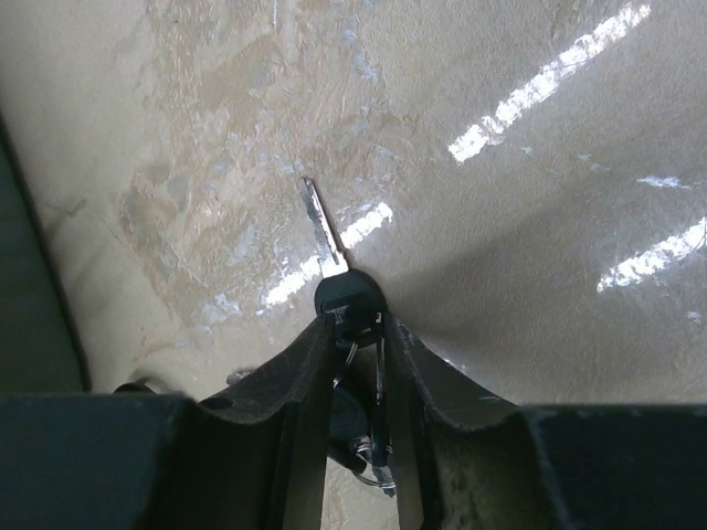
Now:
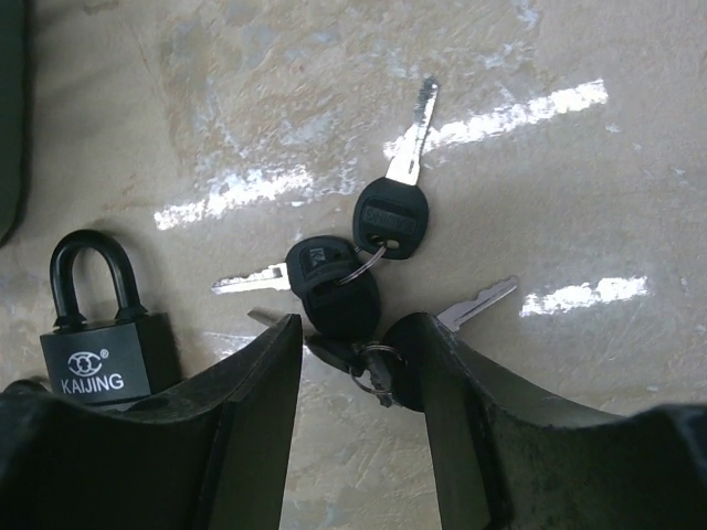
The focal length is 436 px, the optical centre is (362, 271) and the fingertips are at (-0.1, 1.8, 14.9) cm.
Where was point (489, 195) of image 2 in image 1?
[409, 250]
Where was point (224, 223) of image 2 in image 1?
[216, 346]
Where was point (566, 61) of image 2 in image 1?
[420, 98]
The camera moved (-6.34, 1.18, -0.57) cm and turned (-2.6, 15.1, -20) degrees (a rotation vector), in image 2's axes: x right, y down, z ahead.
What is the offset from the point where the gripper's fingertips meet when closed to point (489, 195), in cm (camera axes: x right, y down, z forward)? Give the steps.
Same point in image 1: (409, 250)
Lens distortion: small
With the camera's turn undone = (409, 250) rotated by (2.6, -15.1, 20) degrees = (304, 228)
Shift in x = 304 - 489 = -185 px
Pixels from centre = 304 - 362 = -58 px
Depth = (focal length * move right - pixels from centre * move ahead) / shift = (436 * (-6.34) - (-58) * (-0.57)) / (-185) = (-2764.24 - 33.06) / (-185) = -2797.3 / (-185) = 15.1 cm
Right of the camera = (x - centre x) * depth / focal length = (489 - 362) * 15.1 / 436 = 4.4 cm
Down from the camera = (y - centre y) * depth / focal length = (195 - 271) * 15.1 / 436 = -2.6 cm
From the fingertips = (right, down, depth) - fingertips = (4.4, -2.6, 15.1) - (-0.1, 1.8, 14.9) = (4.5, -4.4, 0.2) cm
Would closing now pinch that exact spot? no
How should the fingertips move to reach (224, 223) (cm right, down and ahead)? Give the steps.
Same point in image 1: (216, 346)
Lens distortion: small
With the camera's turn undone = (216, 346) rotated by (2.6, -15.1, 20) degrees = (59, 252)
Shift in x = 59 - 224 = -165 px
Pixels from centre = 59 - 362 = -303 px
Depth = (focal length * move right - pixels from centre * move ahead) / shift = (436 * (-6.34) - (-303) * (-0.57)) / (-165) = (-2764.24 - 172.71) / (-165) = -2936.95 / (-165) = 17.8 cm
Right of the camera = (x - centre x) * depth / focal length = (224 - 362) * 17.8 / 436 = -5.6 cm
Down from the camera = (y - centre y) * depth / focal length = (223 - 271) * 17.8 / 436 = -2.0 cm
From the fingertips = (right, down, depth) - fingertips = (-5.6, -2.0, 17.8) - (-0.1, 1.8, 14.9) = (-5.5, -3.8, 2.9) cm
Would closing now pinch that exact spot? no
